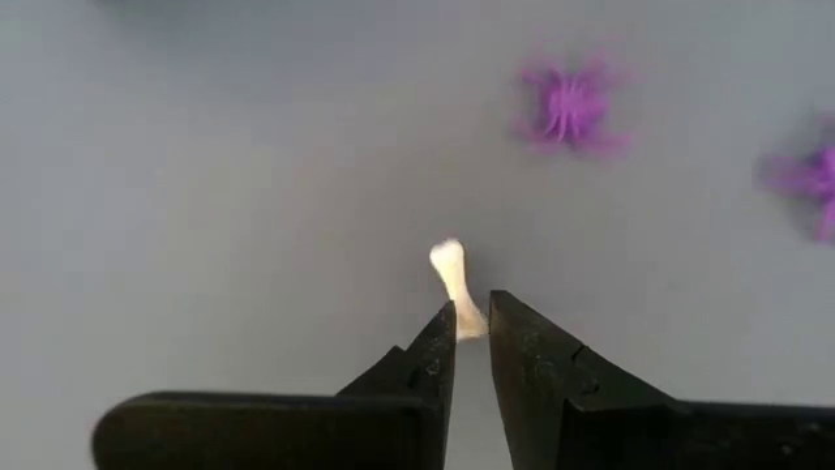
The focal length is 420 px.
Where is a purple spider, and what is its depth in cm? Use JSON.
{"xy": [572, 92], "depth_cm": 11.1}
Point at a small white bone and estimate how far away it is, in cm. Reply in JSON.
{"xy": [448, 252], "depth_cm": 10.7}
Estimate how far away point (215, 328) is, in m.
0.113
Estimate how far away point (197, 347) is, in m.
0.113
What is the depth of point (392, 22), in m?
0.114
